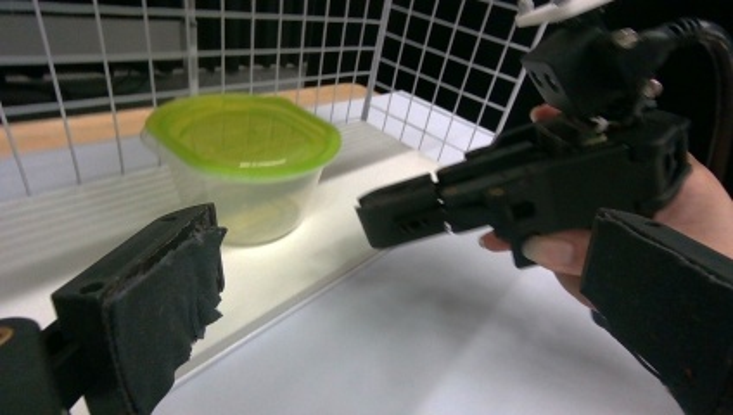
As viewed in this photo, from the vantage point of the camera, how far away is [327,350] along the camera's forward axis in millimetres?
201

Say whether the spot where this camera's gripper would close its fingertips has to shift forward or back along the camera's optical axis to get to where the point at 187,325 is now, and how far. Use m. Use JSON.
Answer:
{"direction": "back", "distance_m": 0.037}

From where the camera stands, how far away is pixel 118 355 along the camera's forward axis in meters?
0.057

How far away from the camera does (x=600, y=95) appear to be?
15.1 cm

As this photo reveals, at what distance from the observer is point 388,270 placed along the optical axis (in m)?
0.263

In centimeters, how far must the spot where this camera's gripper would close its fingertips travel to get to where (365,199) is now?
8.2

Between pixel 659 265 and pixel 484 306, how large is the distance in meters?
0.194

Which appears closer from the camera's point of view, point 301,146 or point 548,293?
point 301,146

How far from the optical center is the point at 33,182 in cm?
23.4

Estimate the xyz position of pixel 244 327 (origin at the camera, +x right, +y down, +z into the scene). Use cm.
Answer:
(-6.1, 6.0, 18.7)

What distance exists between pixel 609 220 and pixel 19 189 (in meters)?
0.305

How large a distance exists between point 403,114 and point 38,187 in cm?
38.7

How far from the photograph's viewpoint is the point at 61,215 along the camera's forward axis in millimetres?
217

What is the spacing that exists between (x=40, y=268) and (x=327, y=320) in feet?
0.485

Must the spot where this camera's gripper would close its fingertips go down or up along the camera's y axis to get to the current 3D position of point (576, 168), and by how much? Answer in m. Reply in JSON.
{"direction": "up", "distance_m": 0.023}

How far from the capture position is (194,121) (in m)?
0.228

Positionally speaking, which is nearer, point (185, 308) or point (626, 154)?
point (185, 308)

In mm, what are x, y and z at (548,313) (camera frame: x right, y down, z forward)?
(128, 74, 263)

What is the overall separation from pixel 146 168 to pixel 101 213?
0.056 metres

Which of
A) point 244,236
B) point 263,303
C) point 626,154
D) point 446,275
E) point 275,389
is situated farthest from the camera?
point 446,275

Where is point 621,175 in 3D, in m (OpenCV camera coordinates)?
(0.100, -0.013, 0.146)

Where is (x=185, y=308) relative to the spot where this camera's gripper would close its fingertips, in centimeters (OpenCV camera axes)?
(-4.6, 1.3, -3.9)

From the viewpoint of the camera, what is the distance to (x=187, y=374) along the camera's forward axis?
6.74 inches

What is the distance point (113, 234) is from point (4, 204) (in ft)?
0.211

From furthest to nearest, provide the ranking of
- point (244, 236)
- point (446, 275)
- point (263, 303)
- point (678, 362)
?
1. point (446, 275)
2. point (244, 236)
3. point (263, 303)
4. point (678, 362)

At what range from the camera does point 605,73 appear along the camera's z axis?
14.7cm

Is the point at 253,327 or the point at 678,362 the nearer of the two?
the point at 678,362
